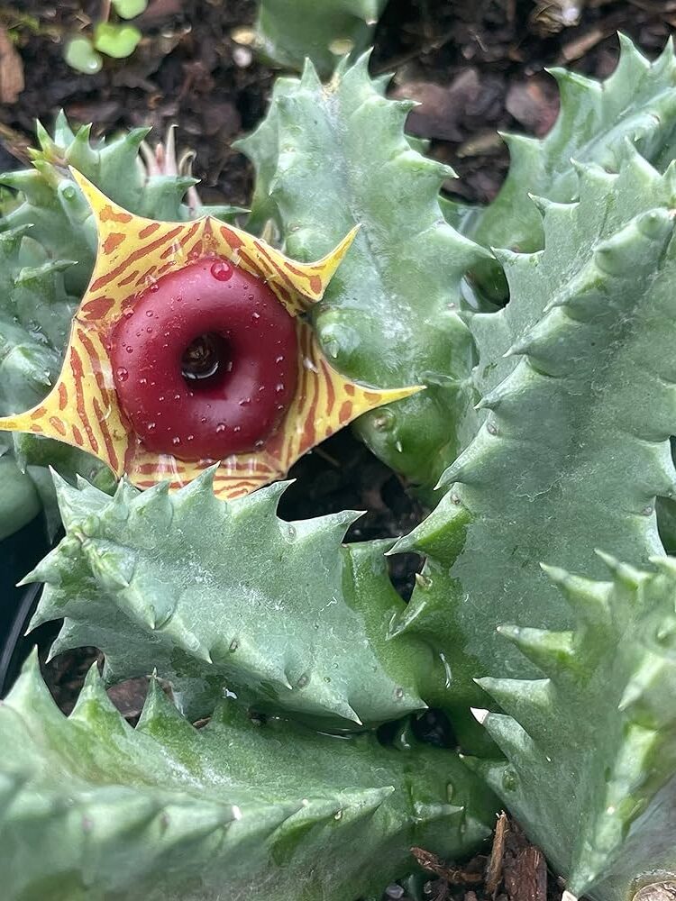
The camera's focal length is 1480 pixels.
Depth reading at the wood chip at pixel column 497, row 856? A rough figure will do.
~14cm
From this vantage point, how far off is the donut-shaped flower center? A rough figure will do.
~15cm
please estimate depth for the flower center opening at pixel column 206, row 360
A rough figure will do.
~15cm
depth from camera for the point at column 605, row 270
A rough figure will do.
~12cm
